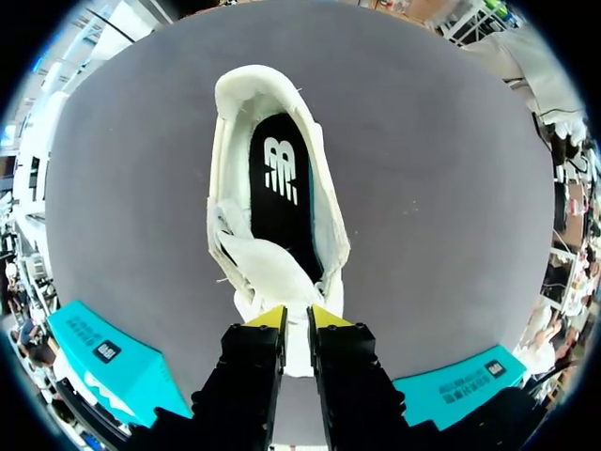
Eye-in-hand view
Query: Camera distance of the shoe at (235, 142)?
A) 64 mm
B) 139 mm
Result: B
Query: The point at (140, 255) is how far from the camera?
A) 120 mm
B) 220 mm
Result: B
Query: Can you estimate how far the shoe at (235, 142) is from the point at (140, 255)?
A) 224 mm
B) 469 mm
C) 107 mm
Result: A
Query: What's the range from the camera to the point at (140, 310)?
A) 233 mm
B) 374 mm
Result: A
